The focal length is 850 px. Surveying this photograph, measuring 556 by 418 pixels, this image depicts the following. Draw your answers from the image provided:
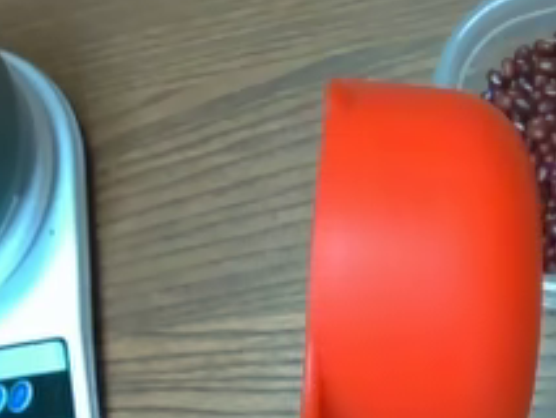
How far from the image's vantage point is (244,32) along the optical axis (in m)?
0.421

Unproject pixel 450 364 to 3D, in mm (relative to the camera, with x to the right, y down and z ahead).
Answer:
(19, 17, 93)

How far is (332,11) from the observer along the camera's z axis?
1.337 ft

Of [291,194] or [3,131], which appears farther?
[291,194]

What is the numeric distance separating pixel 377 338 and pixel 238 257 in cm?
30.3

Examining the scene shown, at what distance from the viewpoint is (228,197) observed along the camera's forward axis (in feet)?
1.321

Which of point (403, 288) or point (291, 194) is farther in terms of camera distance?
point (291, 194)

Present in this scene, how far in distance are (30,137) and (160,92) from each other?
0.071m

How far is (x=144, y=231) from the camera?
41.4 centimetres

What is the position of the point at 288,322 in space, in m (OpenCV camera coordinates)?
(0.005, 0.051, 0.378)

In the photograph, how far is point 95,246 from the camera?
42.1 cm

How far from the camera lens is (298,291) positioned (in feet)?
1.244

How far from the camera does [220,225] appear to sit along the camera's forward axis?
0.401 meters

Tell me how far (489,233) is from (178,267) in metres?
0.317

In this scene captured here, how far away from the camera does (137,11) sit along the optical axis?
17.60 inches

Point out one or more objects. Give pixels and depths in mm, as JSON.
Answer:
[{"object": "red-orange scoop", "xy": [424, 296], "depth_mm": 93}]
